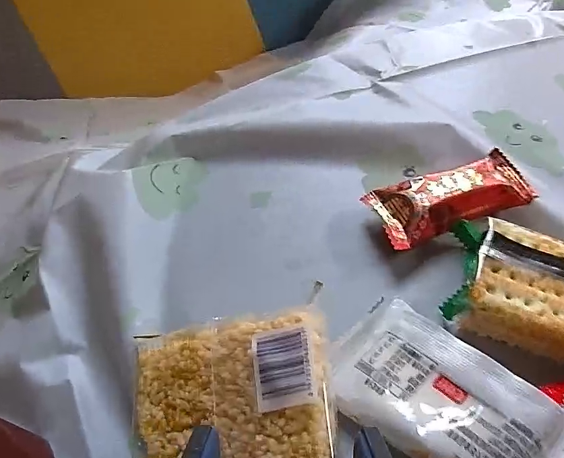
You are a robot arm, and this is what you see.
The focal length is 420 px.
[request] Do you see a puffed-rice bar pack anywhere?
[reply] Yes.
